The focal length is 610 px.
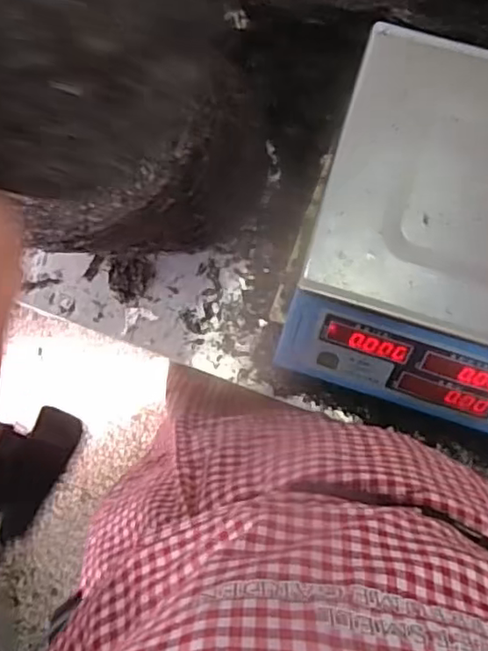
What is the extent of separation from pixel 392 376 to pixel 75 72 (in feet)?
1.22

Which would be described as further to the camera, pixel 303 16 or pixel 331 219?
pixel 303 16

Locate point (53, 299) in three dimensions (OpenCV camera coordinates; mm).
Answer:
(-212, -32, 683)

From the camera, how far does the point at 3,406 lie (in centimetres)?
134.1

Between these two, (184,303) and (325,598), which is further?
(184,303)

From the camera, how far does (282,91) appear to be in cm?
65.0

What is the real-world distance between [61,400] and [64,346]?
12.0 cm

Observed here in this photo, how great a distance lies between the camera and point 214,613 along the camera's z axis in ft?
0.75

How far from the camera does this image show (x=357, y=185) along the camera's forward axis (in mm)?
470

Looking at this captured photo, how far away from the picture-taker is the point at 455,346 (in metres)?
0.50

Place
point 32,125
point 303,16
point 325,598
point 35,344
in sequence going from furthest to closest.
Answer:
1. point 35,344
2. point 303,16
3. point 32,125
4. point 325,598

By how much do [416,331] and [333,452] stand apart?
14.8 centimetres

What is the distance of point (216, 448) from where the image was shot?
0.46 m

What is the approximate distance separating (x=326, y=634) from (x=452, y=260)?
326mm

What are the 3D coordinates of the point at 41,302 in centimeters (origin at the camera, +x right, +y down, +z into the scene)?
(-22.4, -2.9, 68.2)

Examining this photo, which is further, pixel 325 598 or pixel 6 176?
pixel 6 176

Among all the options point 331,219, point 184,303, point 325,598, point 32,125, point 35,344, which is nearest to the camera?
point 325,598

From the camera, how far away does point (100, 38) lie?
28.6 centimetres

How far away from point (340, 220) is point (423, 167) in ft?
0.25

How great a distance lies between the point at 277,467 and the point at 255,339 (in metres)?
0.28

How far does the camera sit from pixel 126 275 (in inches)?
25.98

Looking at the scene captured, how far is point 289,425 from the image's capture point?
48.2cm

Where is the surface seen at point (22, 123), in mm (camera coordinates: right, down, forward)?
(-103, -95, 277)
